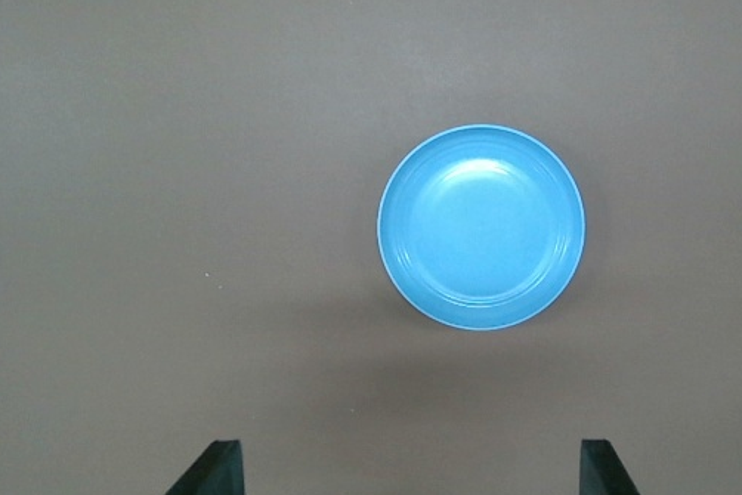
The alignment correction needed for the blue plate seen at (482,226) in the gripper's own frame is 4.2 centimeters to the right and 3.7 centimeters up.
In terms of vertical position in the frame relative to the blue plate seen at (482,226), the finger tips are further down.
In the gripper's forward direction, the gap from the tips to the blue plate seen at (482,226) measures 40.6 centimeters.
